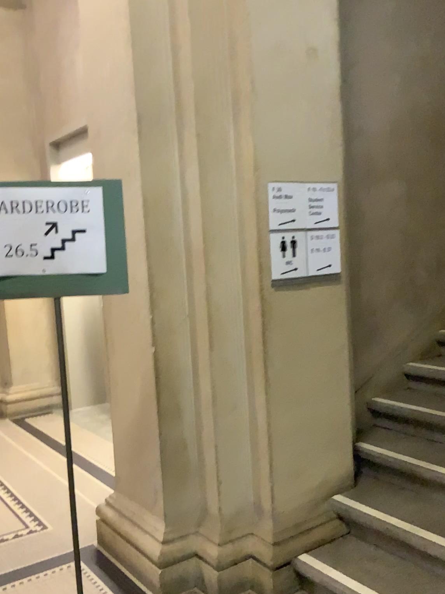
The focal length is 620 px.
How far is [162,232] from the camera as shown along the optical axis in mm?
2804

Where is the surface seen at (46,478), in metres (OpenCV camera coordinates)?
(-1.21, 1.24, 4.26)

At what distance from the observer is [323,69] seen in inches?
113

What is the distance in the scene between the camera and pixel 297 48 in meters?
2.78

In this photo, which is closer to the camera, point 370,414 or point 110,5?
point 110,5

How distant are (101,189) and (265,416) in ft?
4.15

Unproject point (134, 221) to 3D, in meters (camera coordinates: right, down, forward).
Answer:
(-0.41, -0.35, 2.89)

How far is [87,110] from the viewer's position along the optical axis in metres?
3.04

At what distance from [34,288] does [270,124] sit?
1.25 meters

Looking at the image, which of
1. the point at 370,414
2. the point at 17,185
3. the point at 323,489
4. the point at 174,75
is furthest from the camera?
the point at 370,414

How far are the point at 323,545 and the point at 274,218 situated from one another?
150cm

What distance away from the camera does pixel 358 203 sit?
350 cm

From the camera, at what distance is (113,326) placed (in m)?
3.08

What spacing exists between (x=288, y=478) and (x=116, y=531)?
0.96 m

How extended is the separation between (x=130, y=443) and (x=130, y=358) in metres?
0.43

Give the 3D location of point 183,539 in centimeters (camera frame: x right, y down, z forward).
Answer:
(-18, 114, 290)

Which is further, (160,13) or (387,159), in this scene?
(387,159)

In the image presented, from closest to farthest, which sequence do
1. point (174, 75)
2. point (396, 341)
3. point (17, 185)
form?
point (17, 185), point (174, 75), point (396, 341)

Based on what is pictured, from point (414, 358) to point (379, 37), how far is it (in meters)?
1.89

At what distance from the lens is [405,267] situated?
379 centimetres

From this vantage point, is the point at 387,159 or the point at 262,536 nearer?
the point at 262,536

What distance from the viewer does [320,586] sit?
8.56ft

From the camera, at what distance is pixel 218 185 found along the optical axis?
2.73m
